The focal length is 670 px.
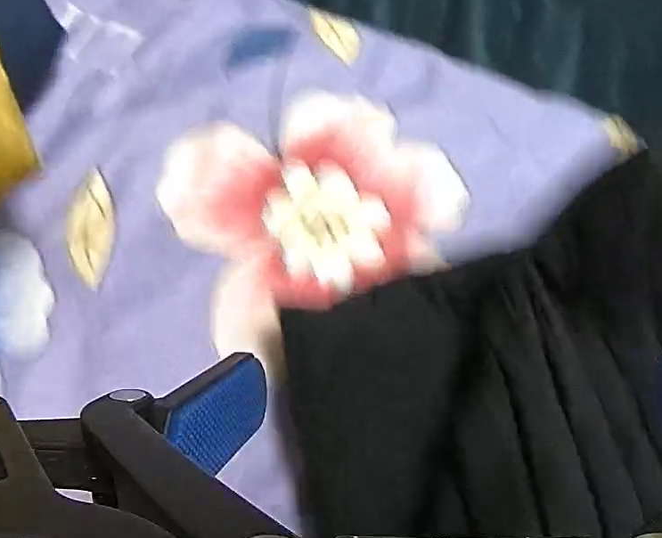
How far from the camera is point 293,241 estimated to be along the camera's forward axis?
0.310m

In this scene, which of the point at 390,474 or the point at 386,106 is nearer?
the point at 390,474

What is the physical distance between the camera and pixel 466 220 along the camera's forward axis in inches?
12.98

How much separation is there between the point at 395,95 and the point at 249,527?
0.318 meters

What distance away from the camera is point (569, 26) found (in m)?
0.728

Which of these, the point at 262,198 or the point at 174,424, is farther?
the point at 262,198

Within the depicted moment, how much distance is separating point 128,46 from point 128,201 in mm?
100

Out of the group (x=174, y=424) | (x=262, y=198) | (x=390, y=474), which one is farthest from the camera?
(x=262, y=198)

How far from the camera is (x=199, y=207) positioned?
1.017 feet

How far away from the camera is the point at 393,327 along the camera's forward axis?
262 mm

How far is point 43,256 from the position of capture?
0.936 feet

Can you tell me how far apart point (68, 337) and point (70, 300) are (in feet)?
0.056

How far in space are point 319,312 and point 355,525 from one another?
8.4cm

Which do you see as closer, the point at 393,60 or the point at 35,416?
the point at 35,416

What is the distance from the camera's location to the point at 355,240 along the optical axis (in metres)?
0.315

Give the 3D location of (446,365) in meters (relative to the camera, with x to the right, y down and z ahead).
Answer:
(0.044, 0.037, 0.252)

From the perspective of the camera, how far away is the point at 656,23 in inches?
25.77

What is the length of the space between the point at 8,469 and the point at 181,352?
0.653ft

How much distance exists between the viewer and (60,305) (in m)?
0.277

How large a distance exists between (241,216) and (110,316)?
0.256 ft

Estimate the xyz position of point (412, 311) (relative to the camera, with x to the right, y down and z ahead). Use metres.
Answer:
(0.032, 0.017, 0.266)

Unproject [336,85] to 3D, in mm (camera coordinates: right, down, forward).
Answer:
(2, -100, 358)

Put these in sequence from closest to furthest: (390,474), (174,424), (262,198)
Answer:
(174,424)
(390,474)
(262,198)
